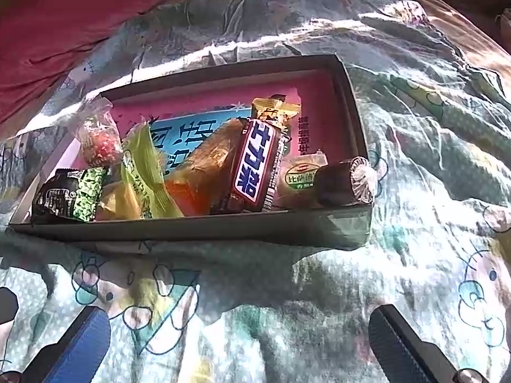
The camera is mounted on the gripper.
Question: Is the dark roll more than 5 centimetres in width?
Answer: no

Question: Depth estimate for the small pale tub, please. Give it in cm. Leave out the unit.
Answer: 21.7

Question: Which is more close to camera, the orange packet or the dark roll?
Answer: dark roll

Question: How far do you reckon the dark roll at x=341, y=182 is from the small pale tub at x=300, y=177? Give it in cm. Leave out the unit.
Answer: 4.2

